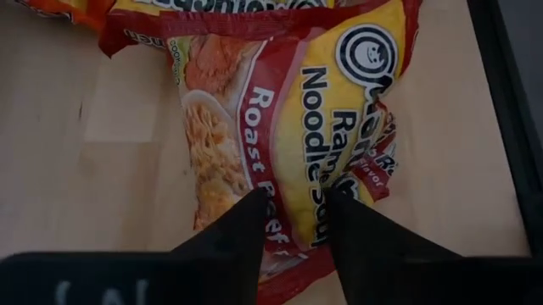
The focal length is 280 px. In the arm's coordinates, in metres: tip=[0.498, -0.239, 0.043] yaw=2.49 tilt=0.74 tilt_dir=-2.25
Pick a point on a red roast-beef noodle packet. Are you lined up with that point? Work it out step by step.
Red roast-beef noodle packet: at (288, 110)
Going straight down, the gripper lands at: (299, 202)
Gap right in the picture ≈ -0.005 m
Gap up in the picture ≈ 0.024 m
Picture right, in the arm's axes = (cos(yaw), sin(yaw)) = (cos(2.49), sin(2.49)) = (-0.795, 0.606)
Picture up, in the arm's axes = (-sin(yaw), cos(yaw)) = (-0.606, -0.795)
Move = gap right × picture right + gap up × picture up = -0.005 × (-0.795, 0.606) + 0.024 × (-0.606, -0.795) = (-0.011, -0.022) m
Goal = tip + move = (0.498, -0.239) + (-0.011, -0.022) = (0.487, -0.261) m
Length of the move = √((-0.011)² + (-0.022)²) = 0.025 m
Lined up (within 0.02 m)? 0.025 ≥ 0.02, so no
